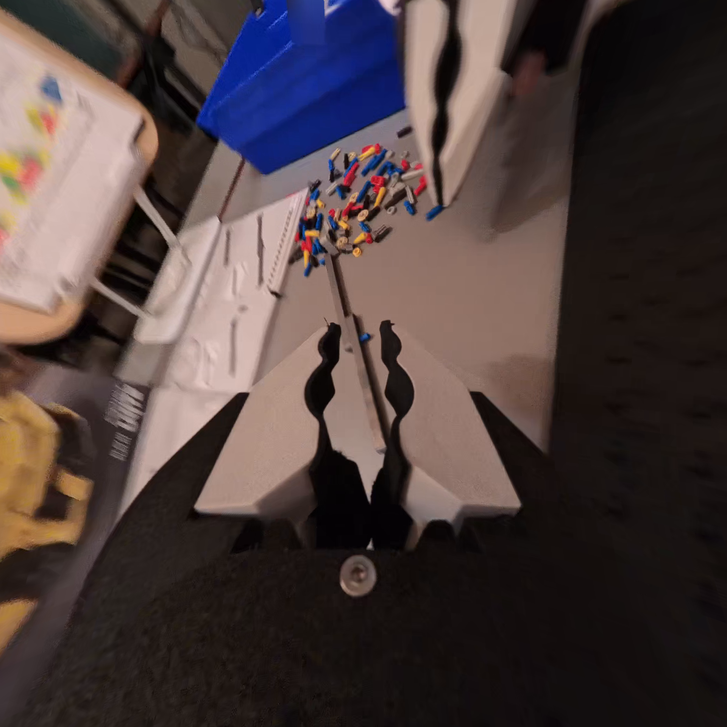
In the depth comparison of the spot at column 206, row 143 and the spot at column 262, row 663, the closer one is the spot at column 262, row 663.
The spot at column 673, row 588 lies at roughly eleven centimetres from the camera.
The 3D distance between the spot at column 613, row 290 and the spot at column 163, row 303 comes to sixty centimetres.
